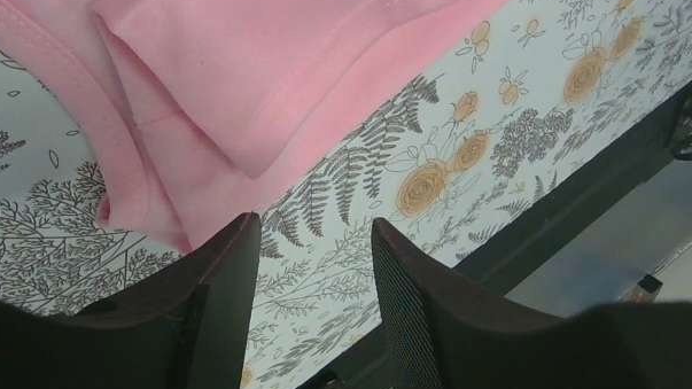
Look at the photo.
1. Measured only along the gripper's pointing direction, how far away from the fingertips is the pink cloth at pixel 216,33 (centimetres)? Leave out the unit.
4.1
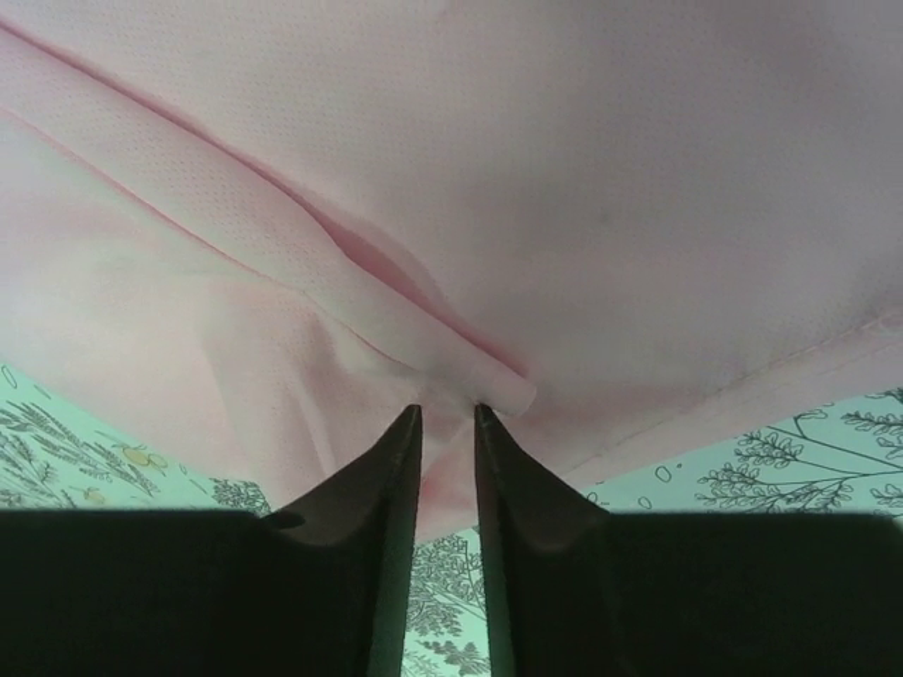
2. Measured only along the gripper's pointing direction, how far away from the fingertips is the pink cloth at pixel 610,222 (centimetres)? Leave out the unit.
1.2
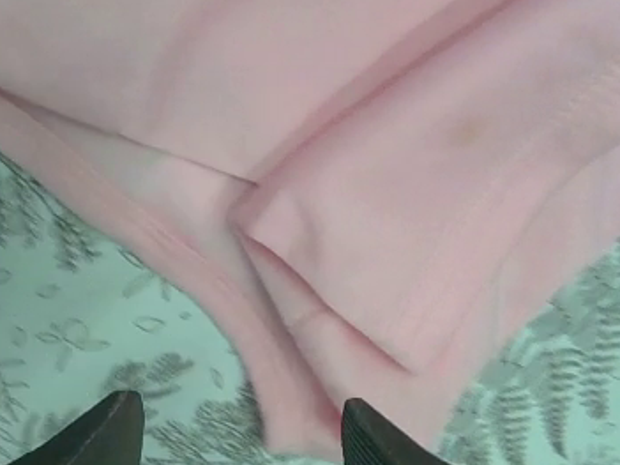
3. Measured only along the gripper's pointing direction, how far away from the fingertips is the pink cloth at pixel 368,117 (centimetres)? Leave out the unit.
10.4
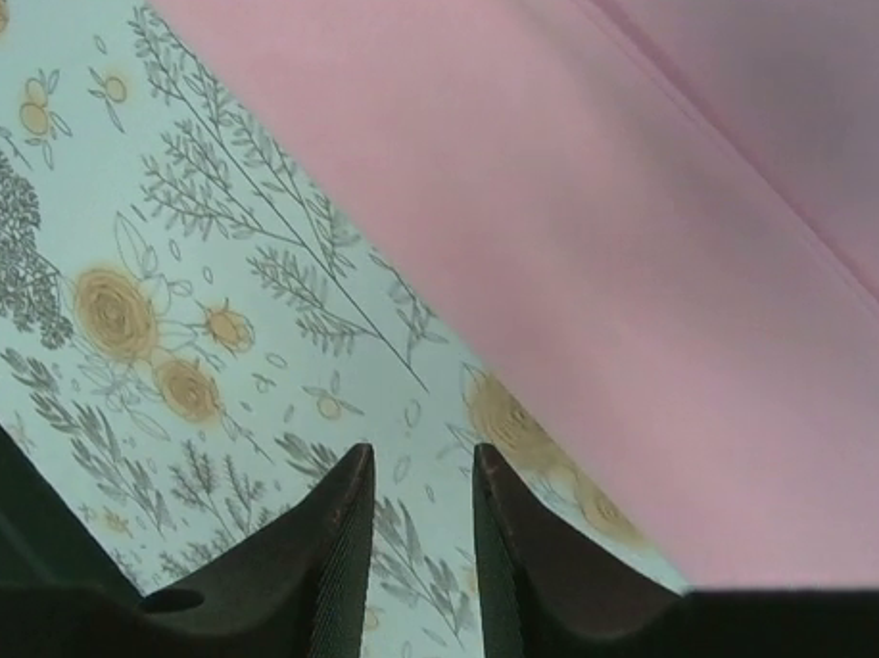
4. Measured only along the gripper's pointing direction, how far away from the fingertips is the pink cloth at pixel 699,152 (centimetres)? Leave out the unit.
8.8
